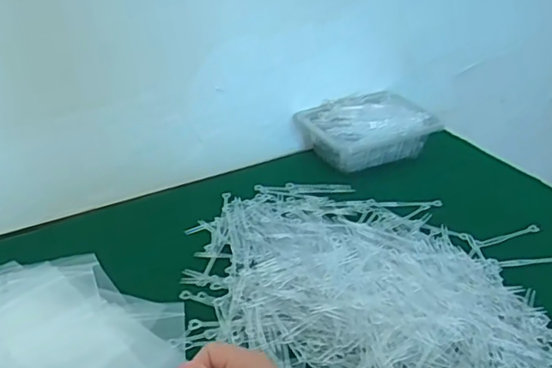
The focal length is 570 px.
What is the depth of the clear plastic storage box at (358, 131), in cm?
81.4
